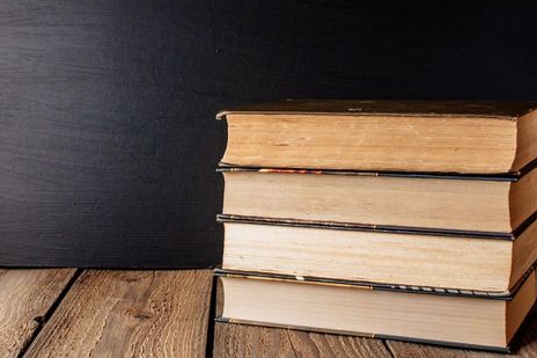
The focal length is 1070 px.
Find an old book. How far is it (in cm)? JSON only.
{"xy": [382, 198], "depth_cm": 72.2}
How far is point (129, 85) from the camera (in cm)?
92.1
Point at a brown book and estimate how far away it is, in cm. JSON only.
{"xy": [377, 309], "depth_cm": 73.4}
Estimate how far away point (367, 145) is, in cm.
71.7
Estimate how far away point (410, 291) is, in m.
0.716
